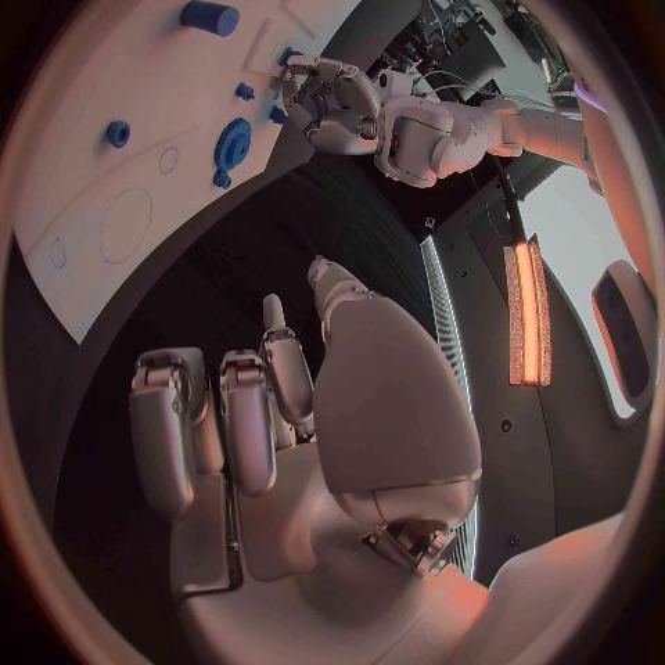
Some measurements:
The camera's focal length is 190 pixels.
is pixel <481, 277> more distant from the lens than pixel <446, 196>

no

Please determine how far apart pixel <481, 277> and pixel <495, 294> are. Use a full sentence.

The straight-line distance between pixel <481, 277> and pixel <495, 294> is 0.26 m.

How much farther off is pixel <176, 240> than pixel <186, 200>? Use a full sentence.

How much farther pixel <176, 240> is than pixel <186, 200> from the camera: 0.05 m.

